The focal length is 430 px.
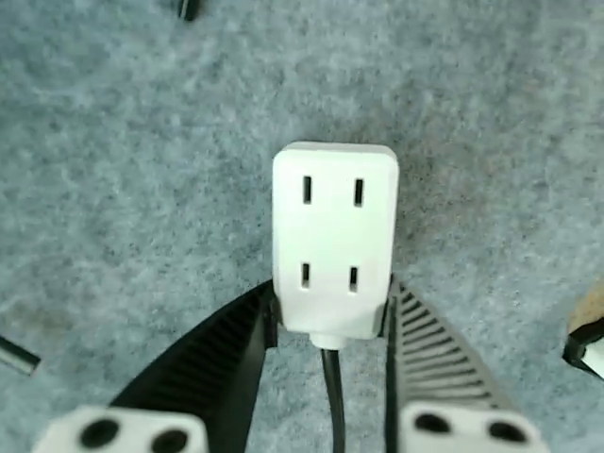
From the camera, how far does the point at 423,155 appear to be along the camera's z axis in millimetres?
153

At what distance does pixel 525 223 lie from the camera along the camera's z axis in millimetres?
178

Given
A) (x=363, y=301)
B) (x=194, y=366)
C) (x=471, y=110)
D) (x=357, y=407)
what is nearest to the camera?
(x=194, y=366)

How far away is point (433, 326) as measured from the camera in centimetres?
10.1

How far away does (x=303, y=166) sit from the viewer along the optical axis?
0.354ft

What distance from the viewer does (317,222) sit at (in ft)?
0.366

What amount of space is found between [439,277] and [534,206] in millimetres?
48

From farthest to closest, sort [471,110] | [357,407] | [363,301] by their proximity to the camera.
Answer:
[357,407]
[471,110]
[363,301]

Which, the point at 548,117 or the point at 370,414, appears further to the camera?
the point at 370,414

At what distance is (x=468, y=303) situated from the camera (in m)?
0.191

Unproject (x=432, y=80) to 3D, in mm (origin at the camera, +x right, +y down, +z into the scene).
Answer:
(45, -46, 141)

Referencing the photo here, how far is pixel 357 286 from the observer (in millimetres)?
116

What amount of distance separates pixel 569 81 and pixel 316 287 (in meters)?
0.119

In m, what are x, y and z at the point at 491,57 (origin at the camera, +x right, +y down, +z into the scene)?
(0.065, -0.054, 0.142)

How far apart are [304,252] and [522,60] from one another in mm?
101

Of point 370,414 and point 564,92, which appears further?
point 370,414

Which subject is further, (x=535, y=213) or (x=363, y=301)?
(x=535, y=213)

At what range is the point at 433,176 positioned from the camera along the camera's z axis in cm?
15.8

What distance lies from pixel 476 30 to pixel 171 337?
0.505ft

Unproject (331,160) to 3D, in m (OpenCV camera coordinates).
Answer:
(0.009, -0.015, 0.106)

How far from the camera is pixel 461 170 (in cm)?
15.9

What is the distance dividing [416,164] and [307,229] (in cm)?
6.2

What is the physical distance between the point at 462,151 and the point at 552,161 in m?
0.041
